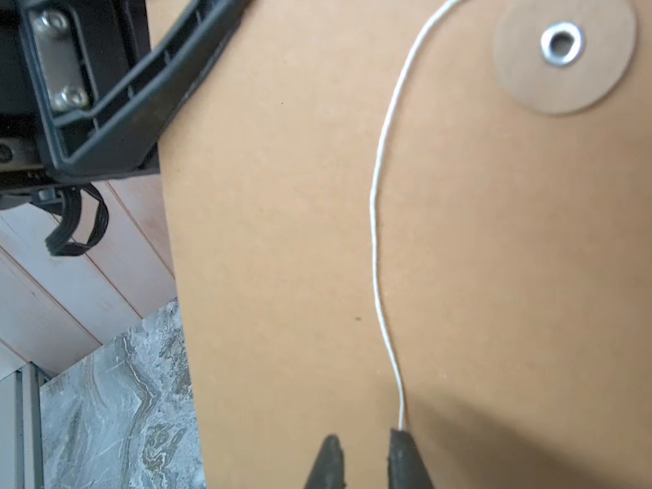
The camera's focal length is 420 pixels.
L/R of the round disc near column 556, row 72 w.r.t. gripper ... right
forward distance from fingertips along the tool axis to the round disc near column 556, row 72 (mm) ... 21
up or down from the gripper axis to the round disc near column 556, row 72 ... up
